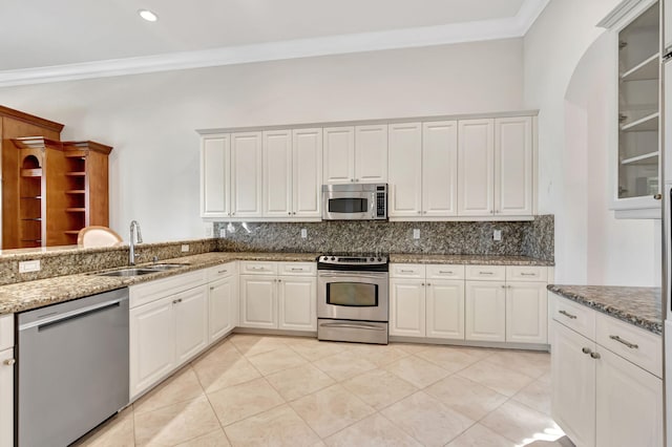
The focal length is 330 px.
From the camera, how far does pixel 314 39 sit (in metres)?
4.12

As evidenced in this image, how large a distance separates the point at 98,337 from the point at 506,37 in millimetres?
4805

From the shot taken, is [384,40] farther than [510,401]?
Yes

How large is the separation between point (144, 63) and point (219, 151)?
1899 millimetres

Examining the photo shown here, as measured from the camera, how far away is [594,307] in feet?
5.15

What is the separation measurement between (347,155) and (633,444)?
10.4 feet

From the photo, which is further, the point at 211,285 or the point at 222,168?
the point at 222,168

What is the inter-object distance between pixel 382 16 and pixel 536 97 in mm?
1886

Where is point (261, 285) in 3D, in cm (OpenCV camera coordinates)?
(-84, 71, 373)

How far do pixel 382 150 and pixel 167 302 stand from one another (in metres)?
2.61

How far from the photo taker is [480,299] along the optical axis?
3311mm

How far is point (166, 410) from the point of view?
225cm

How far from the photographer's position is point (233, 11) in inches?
139

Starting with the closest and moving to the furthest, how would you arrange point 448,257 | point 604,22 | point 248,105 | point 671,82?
1. point 671,82
2. point 604,22
3. point 448,257
4. point 248,105

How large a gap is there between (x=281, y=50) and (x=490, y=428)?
177 inches

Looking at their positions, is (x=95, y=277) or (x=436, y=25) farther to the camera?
(x=436, y=25)

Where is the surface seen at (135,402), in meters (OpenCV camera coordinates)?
(-1.43, 1.28, 2.35)

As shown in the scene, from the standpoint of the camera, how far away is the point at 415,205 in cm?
366

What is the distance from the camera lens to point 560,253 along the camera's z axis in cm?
307

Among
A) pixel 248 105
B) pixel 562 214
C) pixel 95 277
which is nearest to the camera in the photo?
pixel 95 277

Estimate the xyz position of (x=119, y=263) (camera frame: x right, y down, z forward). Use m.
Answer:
(-1.88, 0.35, 2.84)

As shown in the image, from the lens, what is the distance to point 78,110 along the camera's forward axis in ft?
15.8

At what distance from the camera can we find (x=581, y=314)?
1.68m
